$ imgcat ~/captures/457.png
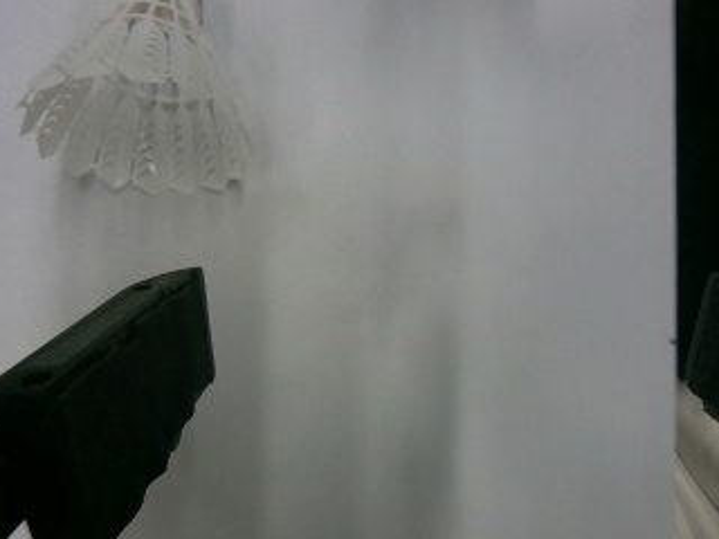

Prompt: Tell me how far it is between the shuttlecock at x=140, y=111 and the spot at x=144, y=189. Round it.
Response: approx. 1 in

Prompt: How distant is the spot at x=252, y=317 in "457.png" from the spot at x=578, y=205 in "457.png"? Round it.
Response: approx. 5 in

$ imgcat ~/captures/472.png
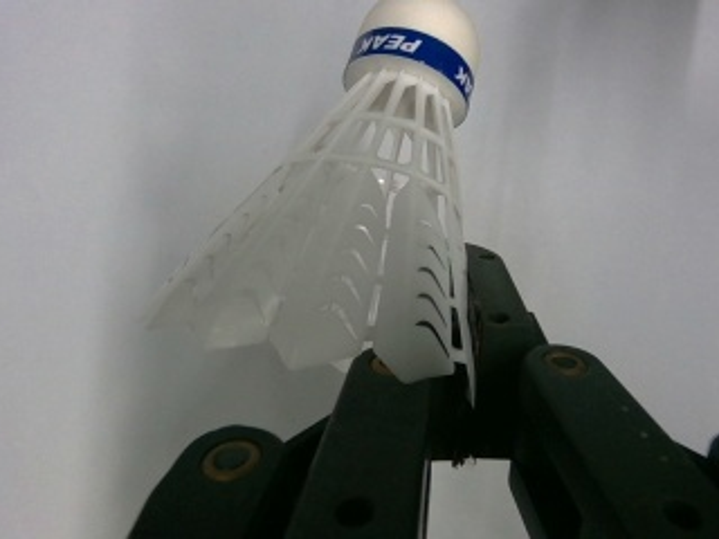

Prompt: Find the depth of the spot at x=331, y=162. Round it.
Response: approx. 3 in

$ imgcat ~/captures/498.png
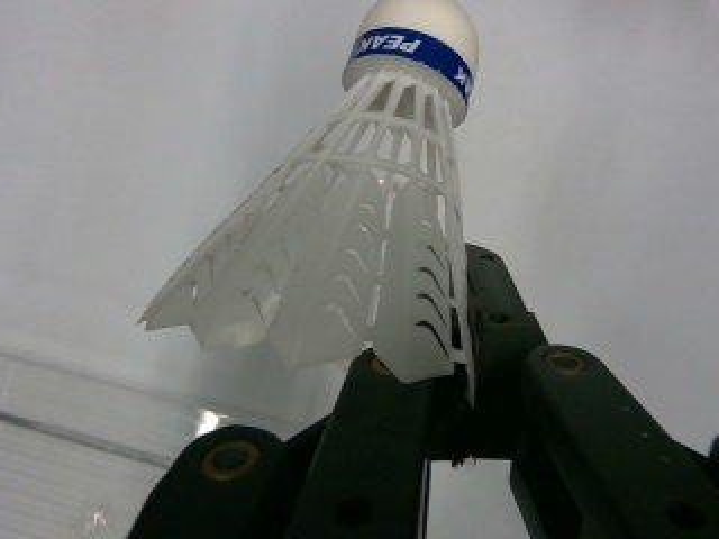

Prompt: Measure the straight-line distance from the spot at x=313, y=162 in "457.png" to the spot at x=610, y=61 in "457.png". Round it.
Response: approx. 5 in

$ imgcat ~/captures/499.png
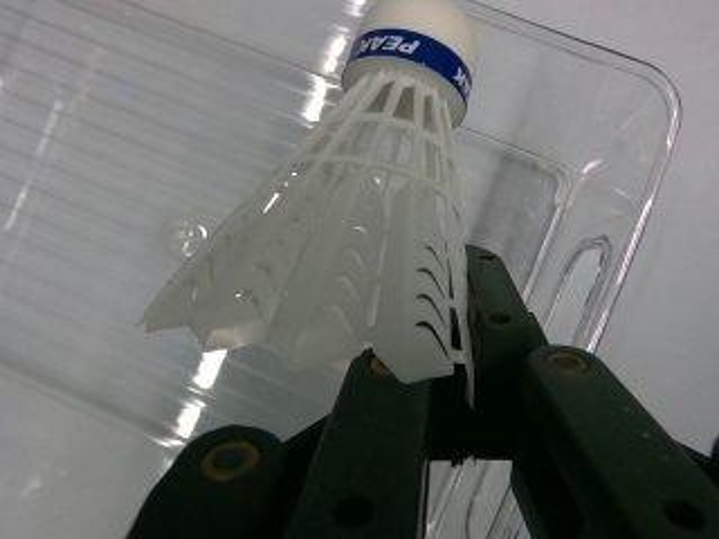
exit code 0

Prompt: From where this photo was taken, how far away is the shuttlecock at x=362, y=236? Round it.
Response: approx. 3 in

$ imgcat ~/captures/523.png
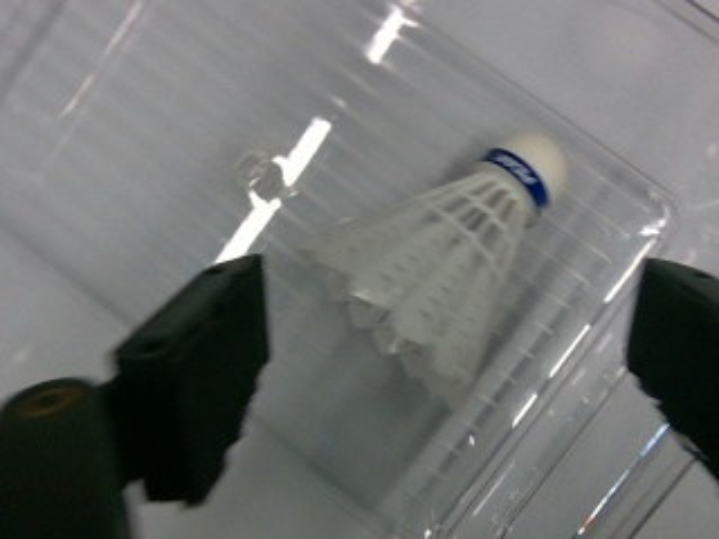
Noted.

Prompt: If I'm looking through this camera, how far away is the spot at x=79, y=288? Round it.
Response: approx. 7 in

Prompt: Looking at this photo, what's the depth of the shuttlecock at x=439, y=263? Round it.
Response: approx. 5 in

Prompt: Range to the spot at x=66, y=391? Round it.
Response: approx. 3 in

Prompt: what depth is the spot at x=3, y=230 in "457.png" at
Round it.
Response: approx. 7 in

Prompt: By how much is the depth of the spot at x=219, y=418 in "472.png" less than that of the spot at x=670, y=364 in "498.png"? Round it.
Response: 2 in

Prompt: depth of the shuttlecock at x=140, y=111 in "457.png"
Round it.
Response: approx. 7 in

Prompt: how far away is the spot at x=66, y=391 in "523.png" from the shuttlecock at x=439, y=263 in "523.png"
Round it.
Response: approx. 3 in

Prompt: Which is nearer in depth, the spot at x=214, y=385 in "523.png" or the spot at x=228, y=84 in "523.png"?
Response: the spot at x=214, y=385 in "523.png"

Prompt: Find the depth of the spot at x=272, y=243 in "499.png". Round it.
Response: approx. 3 in

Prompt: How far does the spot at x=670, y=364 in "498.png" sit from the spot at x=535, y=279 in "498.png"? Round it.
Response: approx. 3 in

